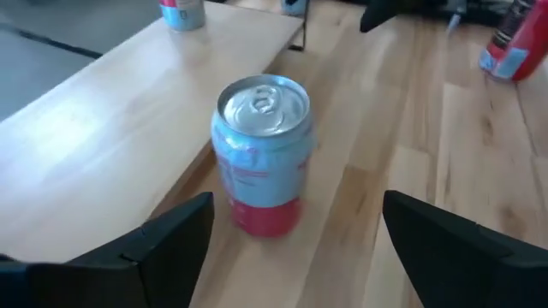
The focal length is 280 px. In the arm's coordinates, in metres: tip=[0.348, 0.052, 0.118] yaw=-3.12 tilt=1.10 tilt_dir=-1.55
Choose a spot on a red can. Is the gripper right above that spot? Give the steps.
Red can: pixel (515, 52)
Spot straight below the gripper: (288, 302)
Error right in the picture ≈ 0.285 m
Error up in the picture ≈ 0.268 m
Picture right, in the arm's axes = (cos(yaw), sin(yaw)) = (cos(-3.12), sin(-3.12)) = (-1.000, -0.022)
Picture up, in the arm's axes = (-sin(yaw), cos(yaw)) = (0.022, -1.000)
Move = error right × picture right + error up × picture up = 0.285 × (-1.000, -0.022) + 0.268 × (0.022, -1.000) = (-0.279, -0.274) m
New position = tip + move = (0.348, 0.052) + (-0.279, -0.274) = (0.069, -0.222) m
Length of the move = √((-0.279)² + (-0.274)²) = 0.391 m
Lined up (within 0.02 m)? 0.391 ≥ 0.02, so no
